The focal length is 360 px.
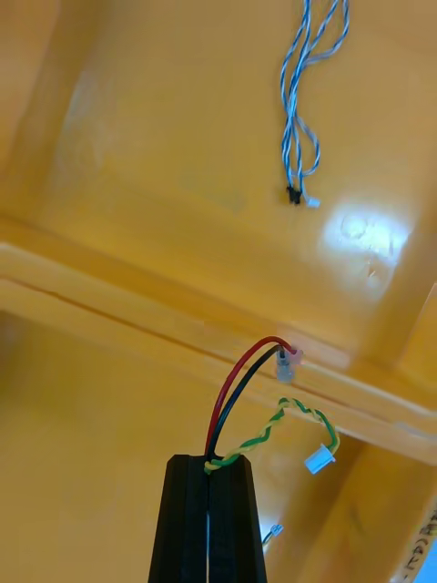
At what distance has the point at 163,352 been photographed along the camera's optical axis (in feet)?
0.61

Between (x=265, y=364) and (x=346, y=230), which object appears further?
(x=346, y=230)

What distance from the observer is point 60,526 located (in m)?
0.27

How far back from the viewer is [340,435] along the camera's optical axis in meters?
0.27

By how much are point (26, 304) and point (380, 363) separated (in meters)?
0.24

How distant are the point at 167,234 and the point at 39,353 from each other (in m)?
0.12

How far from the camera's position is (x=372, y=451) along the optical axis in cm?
26.6

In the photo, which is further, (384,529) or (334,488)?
(334,488)

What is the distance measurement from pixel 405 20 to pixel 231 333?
9.05 inches

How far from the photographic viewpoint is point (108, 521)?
270mm

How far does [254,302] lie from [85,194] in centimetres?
13.4

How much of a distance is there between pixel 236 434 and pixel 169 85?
24.4 centimetres

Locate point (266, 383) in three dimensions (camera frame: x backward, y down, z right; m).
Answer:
(-0.194, 0.050, 0.030)

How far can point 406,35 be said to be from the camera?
0.23 meters

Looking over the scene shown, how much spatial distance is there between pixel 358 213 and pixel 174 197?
0.13 m

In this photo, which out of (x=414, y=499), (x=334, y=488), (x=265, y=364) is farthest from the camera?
(x=334, y=488)

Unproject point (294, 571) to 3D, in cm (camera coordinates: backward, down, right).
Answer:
(-29.0, 22.9, 6.8)

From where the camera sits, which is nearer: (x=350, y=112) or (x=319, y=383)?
(x=319, y=383)

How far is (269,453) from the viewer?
271 millimetres

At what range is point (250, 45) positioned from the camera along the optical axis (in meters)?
0.22

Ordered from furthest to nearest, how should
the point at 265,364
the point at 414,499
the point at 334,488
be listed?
the point at 334,488 → the point at 414,499 → the point at 265,364

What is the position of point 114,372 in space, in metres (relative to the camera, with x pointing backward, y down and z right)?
(-0.252, 0.057, -0.068)

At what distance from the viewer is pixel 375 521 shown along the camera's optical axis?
0.24 meters
